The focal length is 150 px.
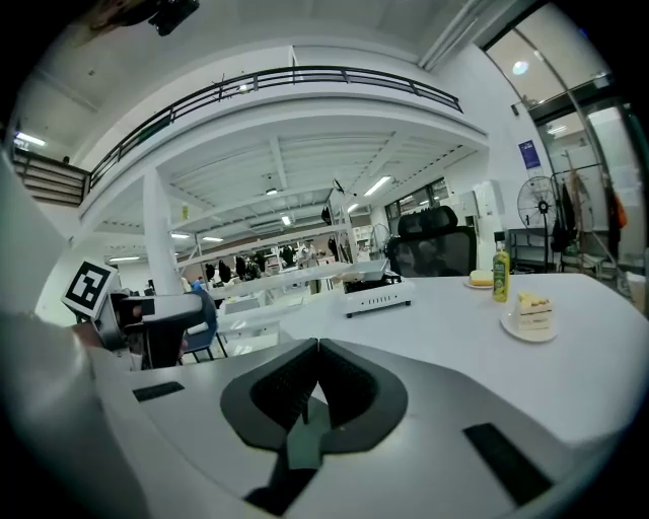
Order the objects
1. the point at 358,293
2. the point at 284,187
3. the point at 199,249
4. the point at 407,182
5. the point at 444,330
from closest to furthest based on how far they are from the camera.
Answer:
the point at 444,330, the point at 358,293, the point at 199,249, the point at 284,187, the point at 407,182

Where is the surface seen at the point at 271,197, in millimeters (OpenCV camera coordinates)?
(-486, -654, 1387)

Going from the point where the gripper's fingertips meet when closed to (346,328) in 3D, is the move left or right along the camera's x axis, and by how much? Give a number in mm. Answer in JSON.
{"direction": "right", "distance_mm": 84}

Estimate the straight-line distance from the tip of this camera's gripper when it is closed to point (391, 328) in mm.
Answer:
368

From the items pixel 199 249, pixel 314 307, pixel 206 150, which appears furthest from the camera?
pixel 199 249

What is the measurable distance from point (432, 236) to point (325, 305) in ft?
2.432

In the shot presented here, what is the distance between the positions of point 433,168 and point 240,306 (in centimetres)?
551.8

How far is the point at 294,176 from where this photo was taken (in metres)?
3.048

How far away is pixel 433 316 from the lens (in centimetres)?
37.6

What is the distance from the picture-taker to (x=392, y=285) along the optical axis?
1.623 ft

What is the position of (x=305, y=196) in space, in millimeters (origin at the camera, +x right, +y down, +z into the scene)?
(-174, -762, 1628)

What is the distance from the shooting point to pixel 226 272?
1972 millimetres

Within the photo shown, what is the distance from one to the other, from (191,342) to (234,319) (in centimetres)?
68.4

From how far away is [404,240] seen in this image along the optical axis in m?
0.891

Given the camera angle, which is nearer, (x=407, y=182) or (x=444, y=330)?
(x=444, y=330)

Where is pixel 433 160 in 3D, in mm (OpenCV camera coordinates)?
(2829, -2623, 2940)

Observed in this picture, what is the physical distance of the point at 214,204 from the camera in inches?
126.28

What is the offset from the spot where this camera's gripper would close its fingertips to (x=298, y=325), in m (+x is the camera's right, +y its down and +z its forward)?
(-0.076, 0.172, 0.430)

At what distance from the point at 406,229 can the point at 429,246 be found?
17.5 centimetres

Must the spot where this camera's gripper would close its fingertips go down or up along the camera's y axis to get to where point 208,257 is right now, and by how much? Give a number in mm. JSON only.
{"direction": "up", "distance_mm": 120}

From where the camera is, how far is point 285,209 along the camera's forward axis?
6.424 feet

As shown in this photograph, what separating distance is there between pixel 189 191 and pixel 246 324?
2.799m

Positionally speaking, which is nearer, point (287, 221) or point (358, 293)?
point (358, 293)

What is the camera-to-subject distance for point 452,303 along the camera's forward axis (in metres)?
0.400

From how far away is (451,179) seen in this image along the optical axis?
9.221 feet

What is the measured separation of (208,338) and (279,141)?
2.551m
